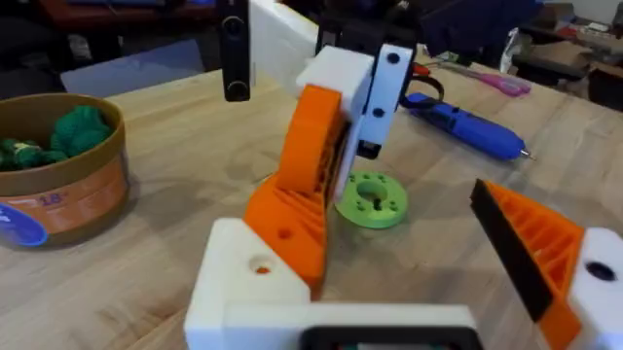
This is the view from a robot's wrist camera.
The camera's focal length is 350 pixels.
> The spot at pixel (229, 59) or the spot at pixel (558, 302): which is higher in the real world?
The spot at pixel (558, 302)
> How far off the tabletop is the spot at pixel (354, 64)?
21.3 centimetres
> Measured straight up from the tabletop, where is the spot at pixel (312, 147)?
20.4 centimetres
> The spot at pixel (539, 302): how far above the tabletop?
20.7 centimetres
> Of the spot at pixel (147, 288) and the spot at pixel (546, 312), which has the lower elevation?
The spot at pixel (147, 288)
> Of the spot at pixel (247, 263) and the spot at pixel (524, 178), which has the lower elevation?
The spot at pixel (524, 178)
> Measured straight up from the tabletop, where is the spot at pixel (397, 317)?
22.7 centimetres
